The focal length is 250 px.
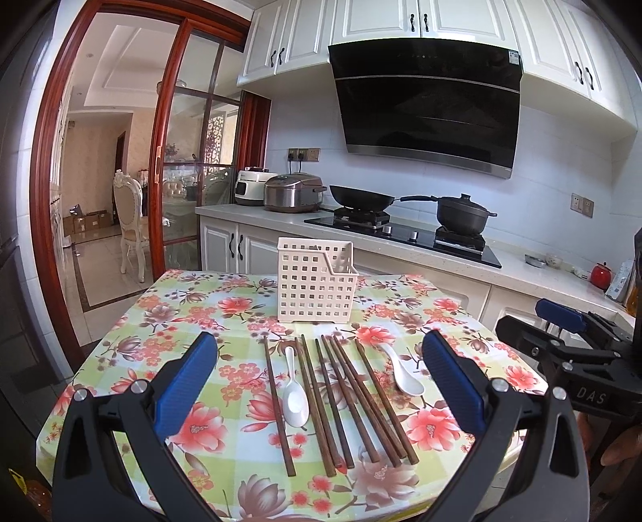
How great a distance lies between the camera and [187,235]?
150.7cm

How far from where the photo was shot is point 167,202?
130.2cm

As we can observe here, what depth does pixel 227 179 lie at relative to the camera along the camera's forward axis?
67.04 inches

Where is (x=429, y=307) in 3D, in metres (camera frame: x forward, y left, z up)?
(0.581, -0.279, -0.110)

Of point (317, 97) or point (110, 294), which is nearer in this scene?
point (317, 97)

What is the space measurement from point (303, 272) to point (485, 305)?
0.631 m

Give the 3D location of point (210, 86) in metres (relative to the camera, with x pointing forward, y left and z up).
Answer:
(1.251, 0.751, 1.214)

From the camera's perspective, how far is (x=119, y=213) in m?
1.896

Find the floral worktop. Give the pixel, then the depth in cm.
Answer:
(168,317), 41.8 cm

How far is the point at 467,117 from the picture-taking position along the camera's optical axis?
2.682 ft

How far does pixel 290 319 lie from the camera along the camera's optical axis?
0.463 meters

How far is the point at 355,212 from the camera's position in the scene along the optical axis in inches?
43.59

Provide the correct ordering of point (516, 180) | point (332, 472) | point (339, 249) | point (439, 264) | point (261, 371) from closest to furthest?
1. point (332, 472)
2. point (261, 371)
3. point (339, 249)
4. point (439, 264)
5. point (516, 180)

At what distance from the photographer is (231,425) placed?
232mm

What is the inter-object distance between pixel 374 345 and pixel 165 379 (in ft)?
1.294

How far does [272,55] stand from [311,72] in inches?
12.32

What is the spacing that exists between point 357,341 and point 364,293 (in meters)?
0.221

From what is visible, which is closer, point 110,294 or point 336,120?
point 336,120
